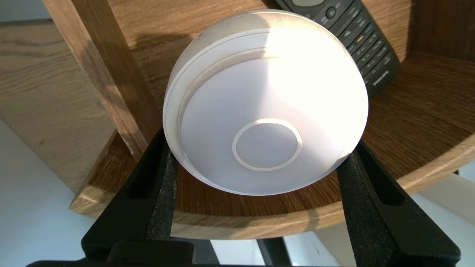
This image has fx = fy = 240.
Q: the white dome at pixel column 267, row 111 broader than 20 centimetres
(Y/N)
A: N
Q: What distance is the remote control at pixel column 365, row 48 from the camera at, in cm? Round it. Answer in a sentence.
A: The distance between the lens and the remote control at pixel column 365, row 48 is 20 centimetres.
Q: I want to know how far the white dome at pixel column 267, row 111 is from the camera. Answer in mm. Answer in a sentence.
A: The camera is separated from the white dome at pixel column 267, row 111 by 83 millimetres.
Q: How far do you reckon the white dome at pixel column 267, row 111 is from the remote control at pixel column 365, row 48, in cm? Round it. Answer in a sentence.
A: A straight line from the white dome at pixel column 267, row 111 to the remote control at pixel column 365, row 48 would be 17 centimetres long.
